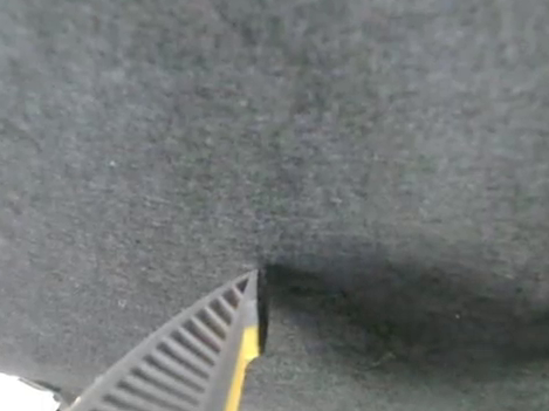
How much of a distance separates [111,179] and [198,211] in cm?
2.8

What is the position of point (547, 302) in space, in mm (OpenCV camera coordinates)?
(72, 26, 138)

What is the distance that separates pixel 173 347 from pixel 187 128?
0.193ft

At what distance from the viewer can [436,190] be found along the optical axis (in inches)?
4.90

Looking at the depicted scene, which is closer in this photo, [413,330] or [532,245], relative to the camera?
[532,245]

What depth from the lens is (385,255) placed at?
5.75 inches

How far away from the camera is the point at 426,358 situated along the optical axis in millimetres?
174

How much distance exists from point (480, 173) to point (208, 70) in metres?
0.066

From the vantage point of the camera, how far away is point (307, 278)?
0.165 metres

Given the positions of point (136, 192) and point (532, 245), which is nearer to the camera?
point (532, 245)

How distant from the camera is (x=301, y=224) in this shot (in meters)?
0.149

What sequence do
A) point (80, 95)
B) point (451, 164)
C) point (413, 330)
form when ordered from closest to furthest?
point (451, 164), point (80, 95), point (413, 330)

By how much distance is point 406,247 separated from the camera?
0.141 m

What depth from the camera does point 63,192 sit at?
0.175 metres

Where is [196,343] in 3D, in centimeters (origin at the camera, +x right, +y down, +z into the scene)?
(-1.5, 2.7, 10.3)

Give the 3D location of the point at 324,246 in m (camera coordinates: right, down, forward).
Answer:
(0.014, 0.012, 0.152)

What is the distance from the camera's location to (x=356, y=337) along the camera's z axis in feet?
0.588

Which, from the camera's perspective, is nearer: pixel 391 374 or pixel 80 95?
pixel 80 95

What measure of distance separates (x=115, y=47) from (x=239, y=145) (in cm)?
3.7

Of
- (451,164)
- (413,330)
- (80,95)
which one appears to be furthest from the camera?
(413,330)

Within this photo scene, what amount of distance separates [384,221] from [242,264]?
53mm

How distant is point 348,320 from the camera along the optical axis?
174mm
